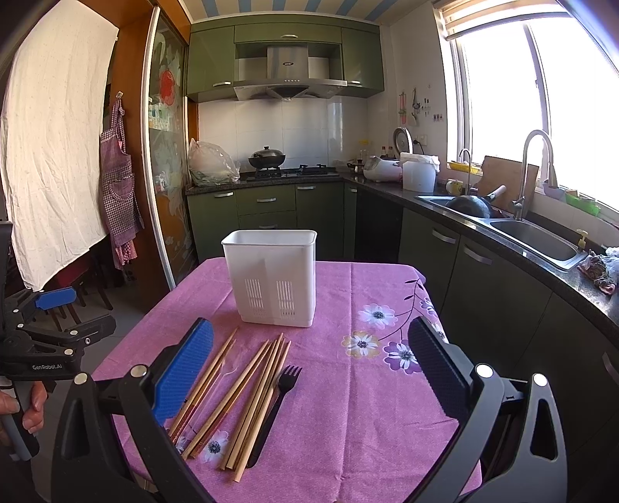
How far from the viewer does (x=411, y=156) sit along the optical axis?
1.165 m

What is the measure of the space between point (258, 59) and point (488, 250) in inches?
95.94

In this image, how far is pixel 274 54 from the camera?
1.513m

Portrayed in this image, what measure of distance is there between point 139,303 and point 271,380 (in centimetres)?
188.7

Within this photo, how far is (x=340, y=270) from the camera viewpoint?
590 mm

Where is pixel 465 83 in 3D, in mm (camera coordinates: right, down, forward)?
(1088, -1186, 1035)

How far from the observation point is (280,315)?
0.394 meters

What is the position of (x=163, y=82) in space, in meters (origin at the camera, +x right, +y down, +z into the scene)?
(-0.977, -1.169, 1.063)

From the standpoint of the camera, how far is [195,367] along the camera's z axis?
9.0cm

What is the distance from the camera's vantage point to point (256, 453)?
0.194m

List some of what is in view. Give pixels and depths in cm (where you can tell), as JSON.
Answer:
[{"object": "purple flowered tablecloth", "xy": [360, 406], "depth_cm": 25.2}, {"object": "sink", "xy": [534, 236]}, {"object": "black plastic fork", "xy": [281, 395], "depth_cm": 27.2}, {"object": "white slotted utensil holder", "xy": [273, 277], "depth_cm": 36.1}]

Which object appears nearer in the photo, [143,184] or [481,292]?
[481,292]

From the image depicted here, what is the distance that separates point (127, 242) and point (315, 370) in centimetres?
135.5

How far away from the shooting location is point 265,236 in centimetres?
39.6

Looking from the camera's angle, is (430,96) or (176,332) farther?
(430,96)

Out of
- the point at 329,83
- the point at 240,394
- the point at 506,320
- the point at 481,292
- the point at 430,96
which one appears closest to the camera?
the point at 240,394

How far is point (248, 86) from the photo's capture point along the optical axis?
1491 mm

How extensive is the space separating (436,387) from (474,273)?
748 millimetres
